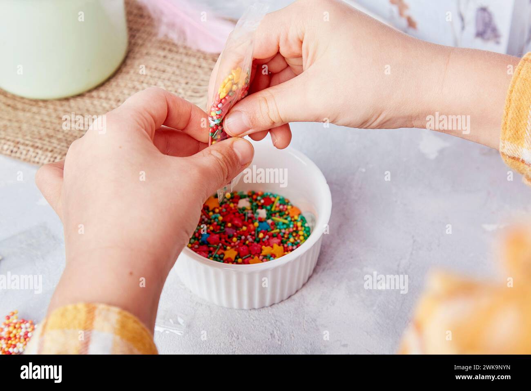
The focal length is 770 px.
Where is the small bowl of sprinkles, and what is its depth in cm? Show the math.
Location: (259, 233)
Endpoints: (208, 300), (313, 164)
Apparent size = sqrt((313 - 208)^2 + (300 - 164)^2) = 172 px
Real size: about 9.9 cm
Distance = focal length * real size / apparent size = 770 * 9.9 / 172 = 44.3 cm
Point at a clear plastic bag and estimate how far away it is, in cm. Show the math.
Location: (233, 78)
Endpoints: (217, 199), (249, 6)
Apparent size = sqrt((249 - 217)^2 + (199 - 6)^2) = 196 px
Real size: about 9.9 cm
Distance = focal length * real size / apparent size = 770 * 9.9 / 196 = 38.9 cm
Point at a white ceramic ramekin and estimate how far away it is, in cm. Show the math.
Location: (270, 272)
Endpoints: (222, 305), (313, 163)
Apparent size = sqrt((313 - 222)^2 + (305 - 163)^2) = 169 px
Real size: about 9.2 cm
Distance = focal length * real size / apparent size = 770 * 9.2 / 169 = 41.9 cm
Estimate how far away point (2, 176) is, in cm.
48.6
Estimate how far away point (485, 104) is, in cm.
38.7
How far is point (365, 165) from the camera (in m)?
0.50
